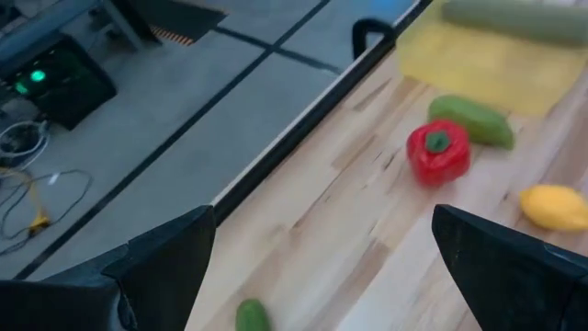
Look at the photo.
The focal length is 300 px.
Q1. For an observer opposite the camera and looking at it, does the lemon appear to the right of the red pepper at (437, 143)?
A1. no

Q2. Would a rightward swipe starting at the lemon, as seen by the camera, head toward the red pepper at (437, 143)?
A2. no

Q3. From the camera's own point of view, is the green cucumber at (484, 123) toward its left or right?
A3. right

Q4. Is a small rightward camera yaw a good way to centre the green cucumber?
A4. yes

